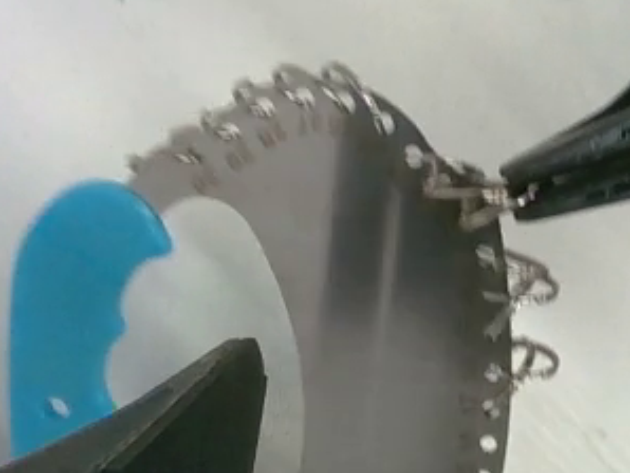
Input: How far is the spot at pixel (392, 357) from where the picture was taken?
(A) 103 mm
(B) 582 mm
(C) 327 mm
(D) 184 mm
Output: (D) 184 mm
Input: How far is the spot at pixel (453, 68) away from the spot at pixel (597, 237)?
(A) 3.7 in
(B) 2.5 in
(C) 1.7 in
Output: (A) 3.7 in
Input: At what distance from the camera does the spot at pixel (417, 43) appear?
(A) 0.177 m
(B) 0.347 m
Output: (B) 0.347 m
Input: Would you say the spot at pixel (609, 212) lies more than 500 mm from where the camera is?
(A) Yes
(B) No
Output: (B) No
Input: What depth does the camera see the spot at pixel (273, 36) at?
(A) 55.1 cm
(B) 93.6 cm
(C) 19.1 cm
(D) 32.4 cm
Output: (D) 32.4 cm
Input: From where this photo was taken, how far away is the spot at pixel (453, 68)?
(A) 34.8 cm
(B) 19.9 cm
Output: (A) 34.8 cm
